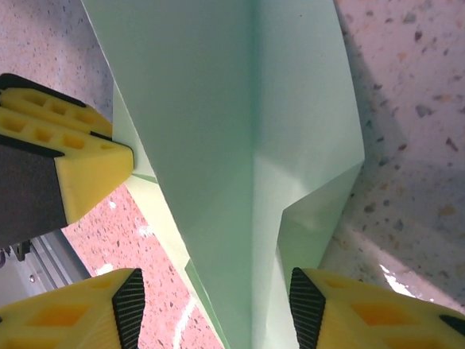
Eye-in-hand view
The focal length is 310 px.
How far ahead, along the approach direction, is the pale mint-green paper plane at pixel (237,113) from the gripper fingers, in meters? 0.046 m.
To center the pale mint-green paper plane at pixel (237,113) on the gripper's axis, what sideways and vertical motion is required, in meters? 0.008 m to the right, then 0.039 m up.
